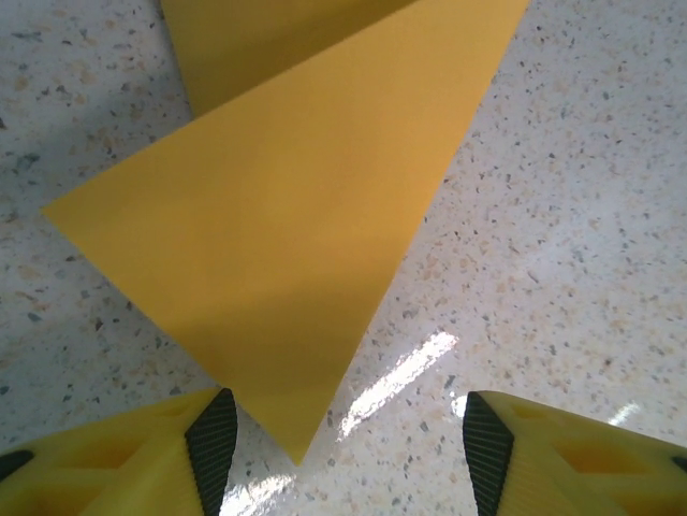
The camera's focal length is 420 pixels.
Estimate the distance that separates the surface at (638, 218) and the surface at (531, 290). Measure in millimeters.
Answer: 72 millimeters
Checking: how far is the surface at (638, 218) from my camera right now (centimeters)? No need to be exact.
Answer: 19 centimeters
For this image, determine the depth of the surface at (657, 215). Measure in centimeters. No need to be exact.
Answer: 19 centimeters
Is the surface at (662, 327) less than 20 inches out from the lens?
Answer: yes
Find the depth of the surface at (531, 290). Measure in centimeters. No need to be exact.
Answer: 16 centimeters
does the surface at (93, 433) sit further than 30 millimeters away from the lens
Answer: yes
